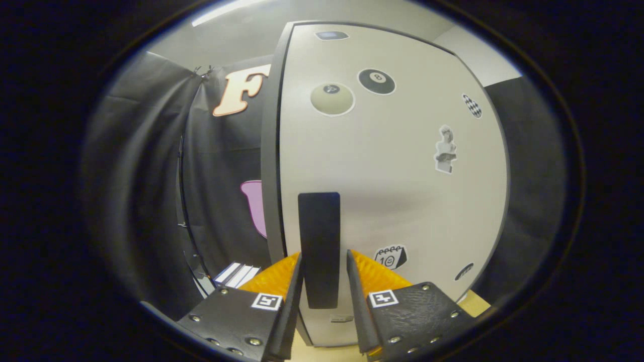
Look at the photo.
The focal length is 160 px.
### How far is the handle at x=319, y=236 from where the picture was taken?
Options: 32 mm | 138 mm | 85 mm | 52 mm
138 mm

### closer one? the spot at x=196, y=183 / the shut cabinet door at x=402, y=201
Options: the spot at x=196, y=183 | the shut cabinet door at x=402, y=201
the shut cabinet door at x=402, y=201

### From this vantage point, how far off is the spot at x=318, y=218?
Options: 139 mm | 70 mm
139 mm

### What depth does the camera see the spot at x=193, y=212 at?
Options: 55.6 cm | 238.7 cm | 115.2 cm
55.6 cm

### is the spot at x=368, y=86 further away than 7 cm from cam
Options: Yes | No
Yes

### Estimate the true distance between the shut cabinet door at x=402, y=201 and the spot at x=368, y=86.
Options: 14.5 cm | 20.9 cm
14.5 cm

